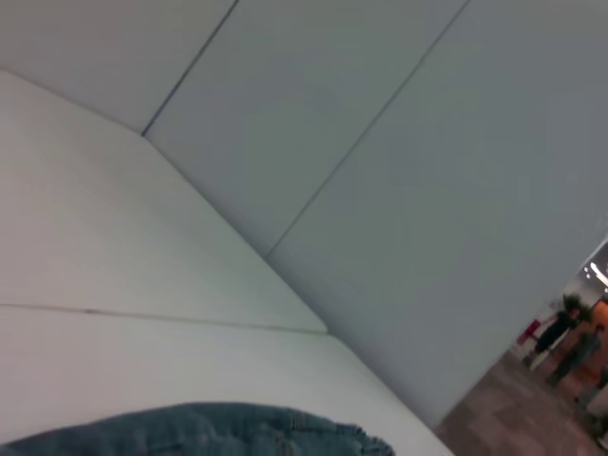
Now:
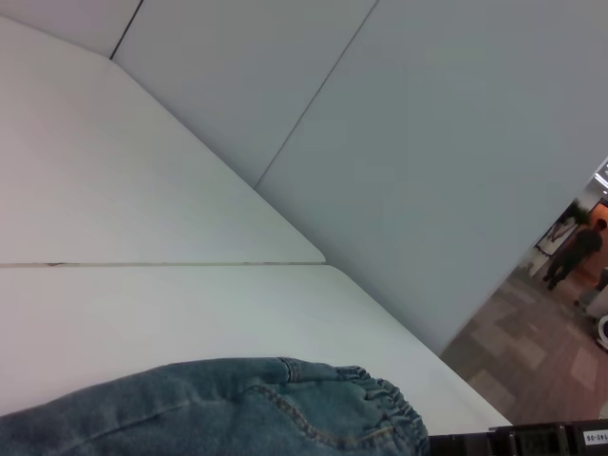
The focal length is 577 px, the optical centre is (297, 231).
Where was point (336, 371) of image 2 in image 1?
[336, 426]
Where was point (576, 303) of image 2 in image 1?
[576, 400]
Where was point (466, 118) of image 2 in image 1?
[463, 207]
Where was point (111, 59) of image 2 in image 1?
[143, 136]
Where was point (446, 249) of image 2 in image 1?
[441, 326]
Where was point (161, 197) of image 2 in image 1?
[182, 260]
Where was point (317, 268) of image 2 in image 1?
[320, 337]
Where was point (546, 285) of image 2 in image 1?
[545, 379]
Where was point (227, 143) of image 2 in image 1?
[242, 216]
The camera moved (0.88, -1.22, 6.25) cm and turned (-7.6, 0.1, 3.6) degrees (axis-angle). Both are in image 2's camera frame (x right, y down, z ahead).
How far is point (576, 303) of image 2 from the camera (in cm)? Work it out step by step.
Match in image 1: (576, 400)
Lens distortion: small
With the camera's turn undone = (576, 400) rotated by (7.6, -0.1, -3.6) degrees = (575, 302)
Disparity in x = 575 - 576 = -1 px, too small to triangulate
Depth by eye: about 649.4 cm
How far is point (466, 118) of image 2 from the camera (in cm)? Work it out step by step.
Match in image 1: (463, 207)
Lens distortion: small
With the camera's turn undone = (463, 207) rotated by (7.6, -0.1, -3.6) degrees = (460, 119)
Disparity in x = 460 - 466 = -6 px, too small to triangulate
Depth by eye: about 76.0 cm
